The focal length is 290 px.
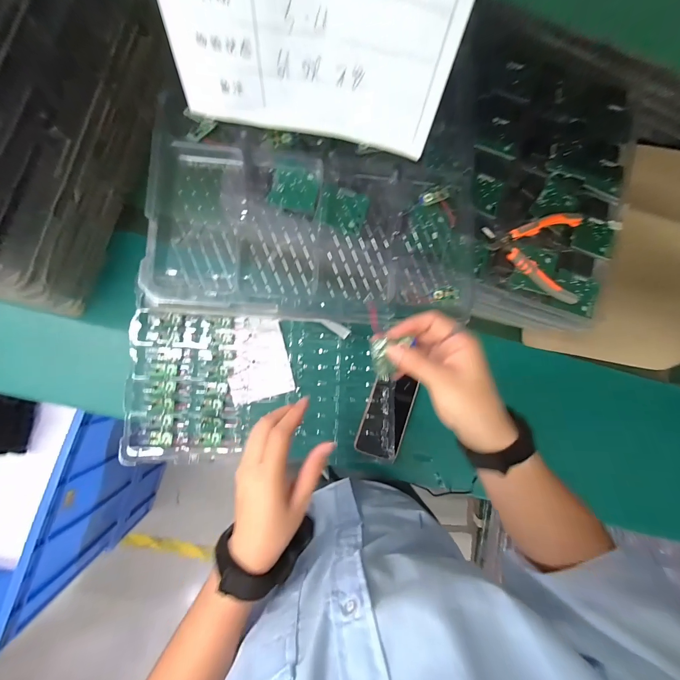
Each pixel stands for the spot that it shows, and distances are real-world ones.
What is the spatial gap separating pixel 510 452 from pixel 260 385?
377 mm

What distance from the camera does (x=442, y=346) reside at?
0.835ft

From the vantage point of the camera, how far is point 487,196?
411 millimetres

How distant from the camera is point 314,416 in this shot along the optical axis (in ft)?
1.63

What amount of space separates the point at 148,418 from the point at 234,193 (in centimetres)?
36.6

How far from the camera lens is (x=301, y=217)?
0.37 meters

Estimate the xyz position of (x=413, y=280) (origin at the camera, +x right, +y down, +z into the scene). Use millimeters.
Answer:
(96, -78, 381)

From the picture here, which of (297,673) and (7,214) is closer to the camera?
(297,673)

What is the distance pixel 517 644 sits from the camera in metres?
0.18

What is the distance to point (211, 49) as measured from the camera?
0.11m

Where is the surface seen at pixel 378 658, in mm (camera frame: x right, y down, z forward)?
(24, 201, 185)

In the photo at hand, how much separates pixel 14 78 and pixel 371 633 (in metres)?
0.62

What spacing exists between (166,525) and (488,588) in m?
1.30

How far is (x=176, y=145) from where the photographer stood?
346 millimetres

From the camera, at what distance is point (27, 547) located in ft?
1.88

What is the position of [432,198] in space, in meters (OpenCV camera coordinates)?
(0.122, -0.186, 0.386)

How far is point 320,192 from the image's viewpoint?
0.38 m

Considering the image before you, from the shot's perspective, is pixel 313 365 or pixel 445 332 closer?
pixel 445 332

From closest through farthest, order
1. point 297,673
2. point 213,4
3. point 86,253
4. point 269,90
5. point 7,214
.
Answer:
1. point 213,4
2. point 269,90
3. point 297,673
4. point 7,214
5. point 86,253

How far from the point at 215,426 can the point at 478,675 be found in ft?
1.39

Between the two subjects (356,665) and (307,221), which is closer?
(356,665)

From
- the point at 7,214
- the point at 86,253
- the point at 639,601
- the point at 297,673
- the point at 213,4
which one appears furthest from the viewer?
the point at 86,253

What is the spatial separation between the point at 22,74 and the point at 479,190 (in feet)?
1.83
